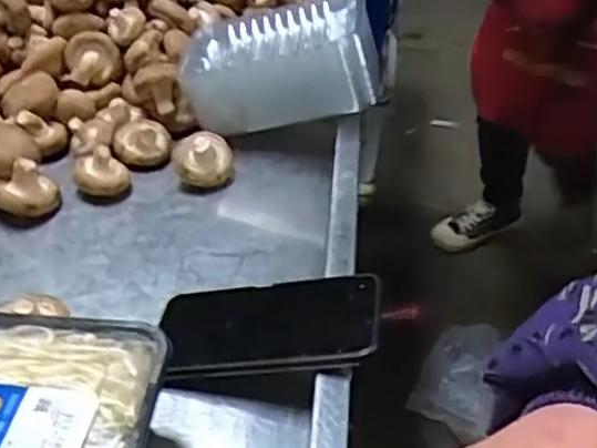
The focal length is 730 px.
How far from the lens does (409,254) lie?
1.654 metres

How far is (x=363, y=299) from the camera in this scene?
499 millimetres

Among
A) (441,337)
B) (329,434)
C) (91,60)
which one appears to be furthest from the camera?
(441,337)

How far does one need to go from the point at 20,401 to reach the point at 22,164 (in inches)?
10.74

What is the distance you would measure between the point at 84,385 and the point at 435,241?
4.400 ft

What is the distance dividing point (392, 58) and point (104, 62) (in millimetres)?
1321

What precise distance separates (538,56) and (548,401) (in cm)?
124.2

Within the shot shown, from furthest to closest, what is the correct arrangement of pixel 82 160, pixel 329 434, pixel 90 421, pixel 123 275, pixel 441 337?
pixel 441 337 > pixel 82 160 > pixel 123 275 > pixel 329 434 > pixel 90 421

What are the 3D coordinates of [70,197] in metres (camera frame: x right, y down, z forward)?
(-0.203, -0.023, 0.660)

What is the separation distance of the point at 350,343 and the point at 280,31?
38.7 centimetres

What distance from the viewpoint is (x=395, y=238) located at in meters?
1.672

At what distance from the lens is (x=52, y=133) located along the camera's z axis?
2.352ft

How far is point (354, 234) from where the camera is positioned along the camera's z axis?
1.867ft

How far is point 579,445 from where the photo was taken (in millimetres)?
225

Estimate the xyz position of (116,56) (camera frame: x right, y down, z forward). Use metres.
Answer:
(-0.187, -0.173, 0.762)

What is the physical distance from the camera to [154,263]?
601mm

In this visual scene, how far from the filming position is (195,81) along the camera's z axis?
28.24 inches

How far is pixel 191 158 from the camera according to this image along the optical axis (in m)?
0.664

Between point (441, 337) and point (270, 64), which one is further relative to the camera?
point (441, 337)

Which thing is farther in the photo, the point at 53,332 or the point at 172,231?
the point at 172,231

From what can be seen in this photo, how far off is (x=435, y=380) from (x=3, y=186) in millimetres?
1035

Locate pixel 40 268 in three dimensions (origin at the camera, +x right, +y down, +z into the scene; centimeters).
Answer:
(-20.8, 3.6, 59.7)

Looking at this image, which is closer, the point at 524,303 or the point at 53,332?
the point at 53,332
